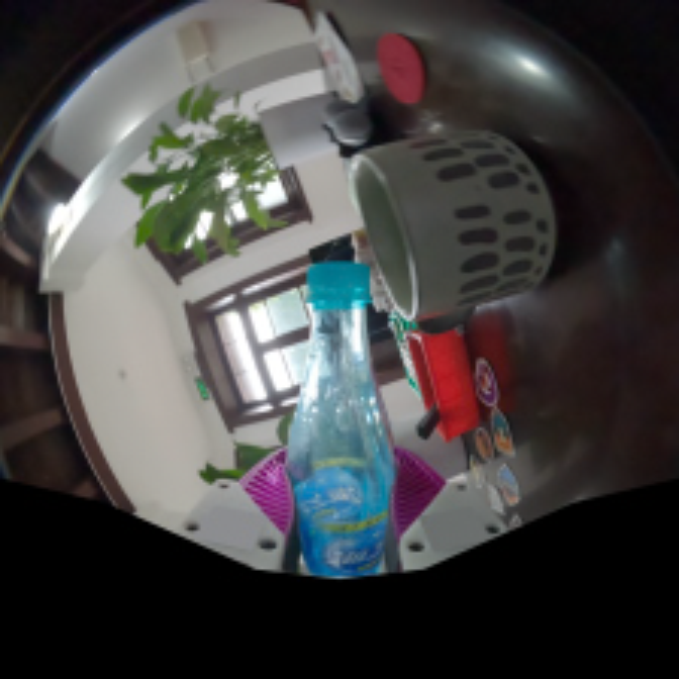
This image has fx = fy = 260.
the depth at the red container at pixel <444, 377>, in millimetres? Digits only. 287
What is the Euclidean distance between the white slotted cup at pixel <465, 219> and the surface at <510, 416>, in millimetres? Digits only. 215
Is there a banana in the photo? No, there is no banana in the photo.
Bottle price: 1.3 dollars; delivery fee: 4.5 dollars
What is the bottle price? The bottle price is 1.3 dollars.
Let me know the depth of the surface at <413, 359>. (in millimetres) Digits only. 371
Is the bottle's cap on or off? The cap is on.
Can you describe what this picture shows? A gripper with purple pads holds a clear bottle with a blue label and cap, with a patterned pot, a red object and round stickers on a dark surface, and plants and windows in the background.
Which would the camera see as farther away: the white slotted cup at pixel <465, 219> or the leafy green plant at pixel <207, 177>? leafy green plant
